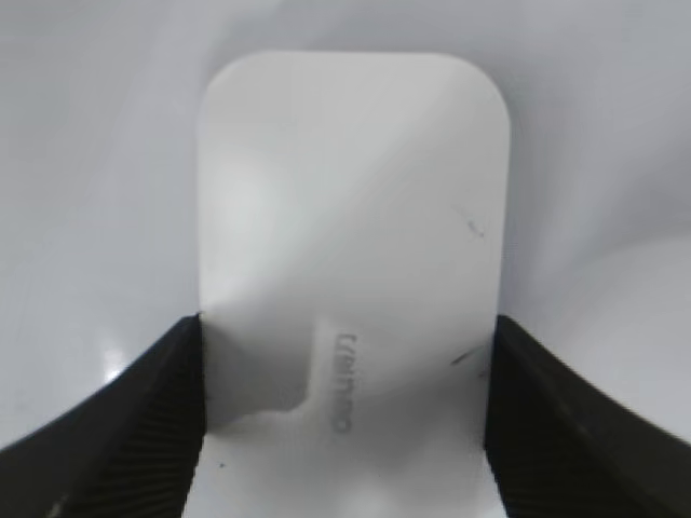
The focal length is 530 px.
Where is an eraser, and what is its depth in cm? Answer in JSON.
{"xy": [352, 215], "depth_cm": 10.3}
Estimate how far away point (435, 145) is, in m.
0.100
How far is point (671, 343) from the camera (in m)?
0.147
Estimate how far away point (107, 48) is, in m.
0.122
